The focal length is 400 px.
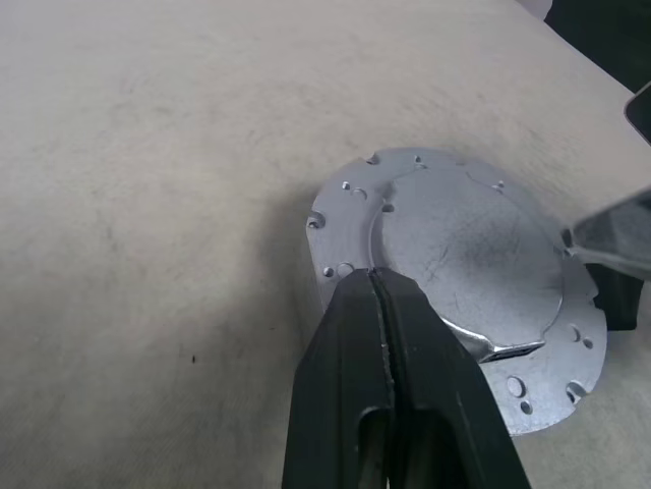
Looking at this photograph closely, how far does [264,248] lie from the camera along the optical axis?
138 mm

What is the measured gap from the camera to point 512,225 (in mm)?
129

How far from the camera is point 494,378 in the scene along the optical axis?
10.1cm

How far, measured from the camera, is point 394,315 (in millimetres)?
72

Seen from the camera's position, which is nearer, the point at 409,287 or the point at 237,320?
the point at 409,287

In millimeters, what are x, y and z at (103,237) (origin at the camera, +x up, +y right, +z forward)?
(3, -70, 126)

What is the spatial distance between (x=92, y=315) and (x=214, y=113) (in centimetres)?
10.7

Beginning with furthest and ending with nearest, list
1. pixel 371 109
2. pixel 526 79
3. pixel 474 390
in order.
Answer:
pixel 526 79
pixel 371 109
pixel 474 390

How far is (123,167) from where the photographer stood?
14.5cm

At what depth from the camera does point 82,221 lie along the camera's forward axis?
12.7 centimetres

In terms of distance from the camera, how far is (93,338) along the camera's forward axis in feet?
0.348

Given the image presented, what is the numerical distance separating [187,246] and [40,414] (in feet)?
0.193

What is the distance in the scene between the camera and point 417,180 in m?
0.133

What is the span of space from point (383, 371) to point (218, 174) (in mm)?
118

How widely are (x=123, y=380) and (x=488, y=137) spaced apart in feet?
0.709

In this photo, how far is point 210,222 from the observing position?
0.140 meters

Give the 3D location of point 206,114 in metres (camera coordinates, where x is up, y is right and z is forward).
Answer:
(0.060, -0.053, 0.178)

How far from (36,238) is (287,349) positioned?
0.083m

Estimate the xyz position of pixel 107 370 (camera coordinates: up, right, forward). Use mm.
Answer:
(-31, -56, 102)

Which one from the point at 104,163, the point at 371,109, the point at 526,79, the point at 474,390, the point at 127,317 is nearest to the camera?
the point at 474,390

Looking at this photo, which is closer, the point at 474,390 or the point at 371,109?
the point at 474,390
